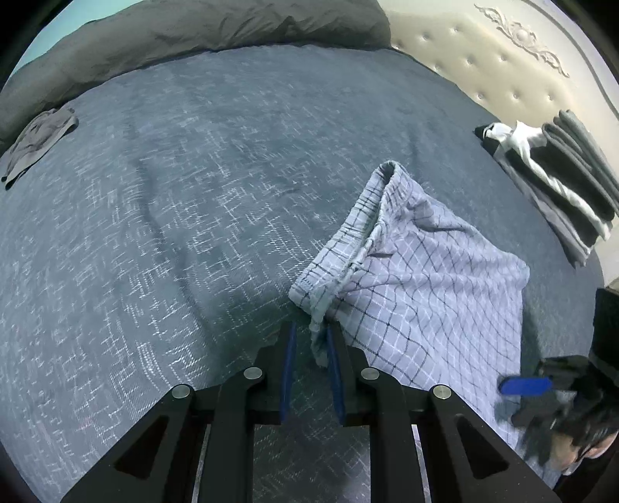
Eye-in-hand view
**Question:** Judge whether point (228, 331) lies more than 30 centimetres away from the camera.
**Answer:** No.

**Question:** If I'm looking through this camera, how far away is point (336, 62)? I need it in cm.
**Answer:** Roughly 42.0 centimetres.

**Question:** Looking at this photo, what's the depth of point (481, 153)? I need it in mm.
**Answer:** Roughly 361 millimetres.

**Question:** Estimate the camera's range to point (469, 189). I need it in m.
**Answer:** Roughly 0.269 metres.

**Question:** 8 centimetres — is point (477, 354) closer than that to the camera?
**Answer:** No.

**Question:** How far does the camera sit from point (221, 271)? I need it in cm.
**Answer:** Roughly 14.6 centimetres.

